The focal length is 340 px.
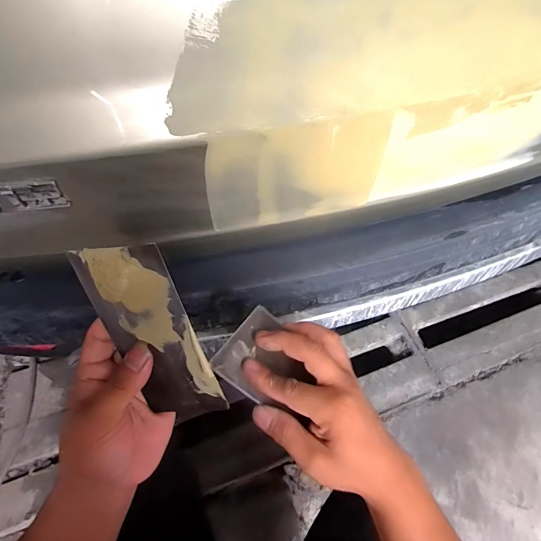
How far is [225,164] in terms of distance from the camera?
26.4 centimetres

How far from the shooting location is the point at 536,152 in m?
0.36

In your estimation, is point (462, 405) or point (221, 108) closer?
point (221, 108)

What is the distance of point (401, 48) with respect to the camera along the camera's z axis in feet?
0.79

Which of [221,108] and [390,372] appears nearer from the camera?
[221,108]

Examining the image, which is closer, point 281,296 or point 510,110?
point 510,110

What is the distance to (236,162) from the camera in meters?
0.26

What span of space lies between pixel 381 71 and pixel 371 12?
0.120 feet

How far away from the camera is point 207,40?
0.711 feet

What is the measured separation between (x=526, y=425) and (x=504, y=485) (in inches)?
6.38

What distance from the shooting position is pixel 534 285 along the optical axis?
3.701 feet

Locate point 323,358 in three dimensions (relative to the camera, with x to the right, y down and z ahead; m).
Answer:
(0.043, 0.071, 0.272)

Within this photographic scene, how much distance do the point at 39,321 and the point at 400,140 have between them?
40.6 centimetres

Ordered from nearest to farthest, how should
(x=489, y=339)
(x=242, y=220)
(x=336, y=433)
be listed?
1. (x=336, y=433)
2. (x=242, y=220)
3. (x=489, y=339)

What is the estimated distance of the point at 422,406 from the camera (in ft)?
2.91

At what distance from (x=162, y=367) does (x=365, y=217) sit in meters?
0.25

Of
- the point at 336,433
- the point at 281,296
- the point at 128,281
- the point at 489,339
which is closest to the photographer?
the point at 128,281

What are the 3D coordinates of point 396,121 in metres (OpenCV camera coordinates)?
(0.100, -0.119, 0.269)

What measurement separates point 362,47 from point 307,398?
0.840ft

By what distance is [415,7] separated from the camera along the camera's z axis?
0.756 feet

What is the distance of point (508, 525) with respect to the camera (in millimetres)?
745

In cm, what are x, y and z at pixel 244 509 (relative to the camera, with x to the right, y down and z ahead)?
(-5.9, 55.2, 78.4)

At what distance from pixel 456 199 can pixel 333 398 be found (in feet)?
0.95
